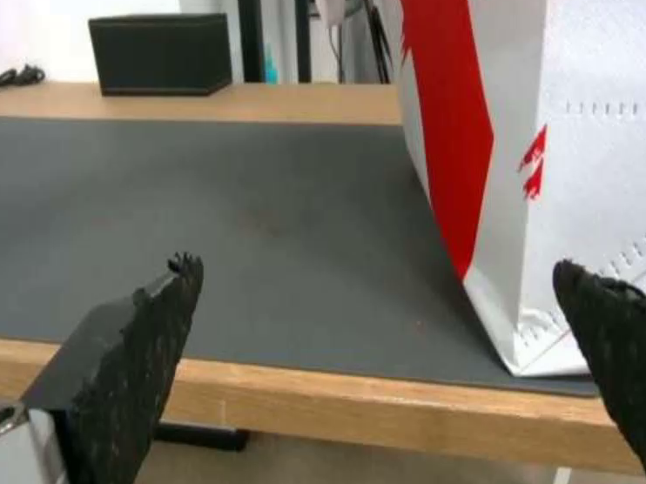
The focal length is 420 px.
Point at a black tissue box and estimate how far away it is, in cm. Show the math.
Pixel: (159, 53)
Endpoints: (94, 57), (230, 53)
Apparent size = sqrt((230 - 94)^2 + (57 - 53)^2) = 136 px
True size: about 23.2 cm
Distance from the camera = focal length * true size / apparent size = 420 * 23.2 / 136 = 71.6 cm
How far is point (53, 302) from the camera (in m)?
0.28
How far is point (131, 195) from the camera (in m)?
0.40
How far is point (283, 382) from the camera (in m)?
0.23
